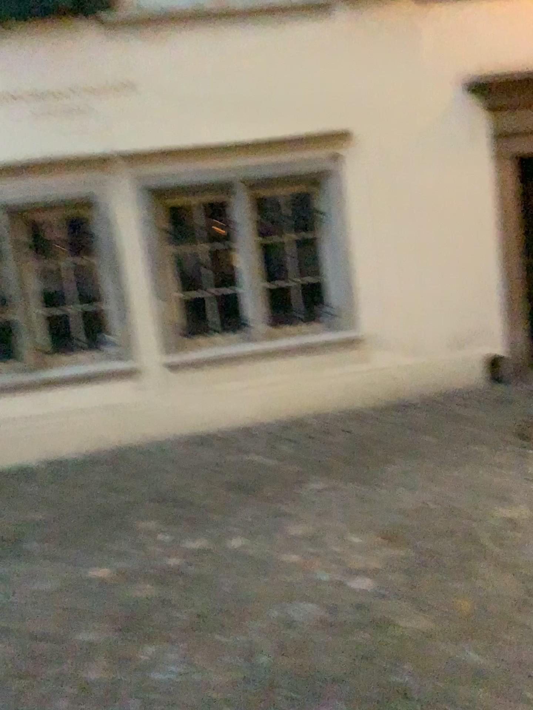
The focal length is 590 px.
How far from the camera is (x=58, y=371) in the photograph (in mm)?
4887

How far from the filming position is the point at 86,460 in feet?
16.3

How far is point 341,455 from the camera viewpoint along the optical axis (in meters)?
4.07

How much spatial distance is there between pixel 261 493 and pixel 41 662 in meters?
1.58

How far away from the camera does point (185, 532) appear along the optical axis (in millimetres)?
3105

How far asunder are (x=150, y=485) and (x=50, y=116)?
2944mm

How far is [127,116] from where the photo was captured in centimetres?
466

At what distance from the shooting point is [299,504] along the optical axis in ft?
10.8

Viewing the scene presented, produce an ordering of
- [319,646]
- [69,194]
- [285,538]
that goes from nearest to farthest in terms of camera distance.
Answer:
[319,646] → [285,538] → [69,194]

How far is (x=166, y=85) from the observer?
4.73 metres

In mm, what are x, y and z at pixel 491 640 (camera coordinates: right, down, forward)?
(761, 988, 1979)

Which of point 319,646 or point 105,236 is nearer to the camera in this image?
point 319,646

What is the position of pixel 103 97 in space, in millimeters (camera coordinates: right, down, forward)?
(-1281, -1973, 4637)

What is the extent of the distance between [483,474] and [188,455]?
87.6 inches

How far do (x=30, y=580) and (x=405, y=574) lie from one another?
5.88 ft

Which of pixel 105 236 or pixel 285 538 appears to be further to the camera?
pixel 105 236

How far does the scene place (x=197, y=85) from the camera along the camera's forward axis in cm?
476

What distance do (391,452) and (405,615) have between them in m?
1.91

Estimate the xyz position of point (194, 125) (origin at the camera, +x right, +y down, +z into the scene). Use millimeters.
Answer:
(-572, -1797, 4750)

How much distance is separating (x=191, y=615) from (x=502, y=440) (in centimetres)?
257

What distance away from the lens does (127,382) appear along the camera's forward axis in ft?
16.4

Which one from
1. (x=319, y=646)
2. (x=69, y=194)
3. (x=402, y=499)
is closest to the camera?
(x=319, y=646)

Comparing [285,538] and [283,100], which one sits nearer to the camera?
[285,538]
